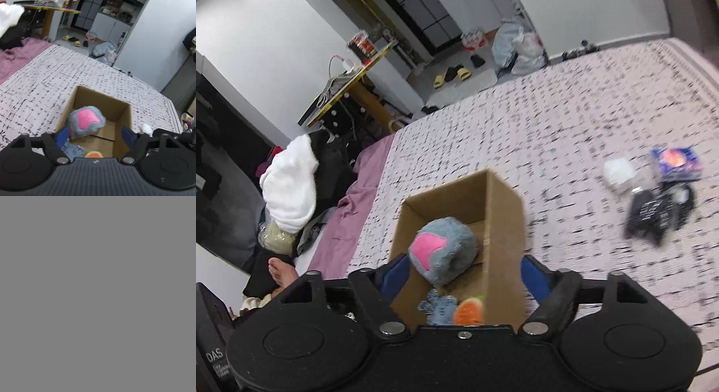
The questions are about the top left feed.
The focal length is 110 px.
Operator: Tell me the distance from the camera to the orange-and-green soft toy @ (94, 154).
(A) 226 millimeters (B) 53 millimeters (C) 469 millimeters (D) 109 millimeters
Robot: (A)
Operator: I'm trying to figure out how much farther back the patterned sheet @ (44, 78) is than the point at (106, 131). Any idea?
(A) 43 millimeters (B) 67 millimeters
Robot: (B)
Operator: Give me the direct distance from the patterned sheet @ (44, 78) to the open cardboard box @ (124, 111).
(A) 474 millimeters (B) 730 millimeters (C) 308 millimeters (D) 200 millimeters
Robot: (C)
